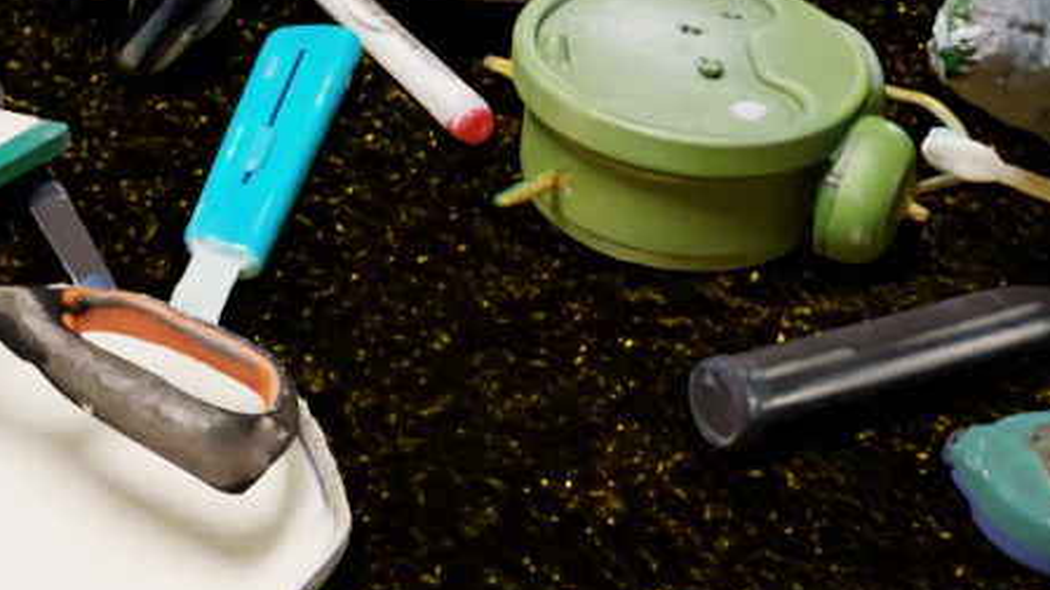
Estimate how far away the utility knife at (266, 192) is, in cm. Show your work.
Opposite edges: (322, 25), (193, 316)
True size across the view ≈ 10.2 cm
Size in pixels = √((322 − 193)² + (316 − 25)²) = 318 px
Focal length ≈ 2160 px
Distance from the camera = focal length × true size ÷ size in pixels = 2160 × 10.2 ÷ 318 = 69.3 cm
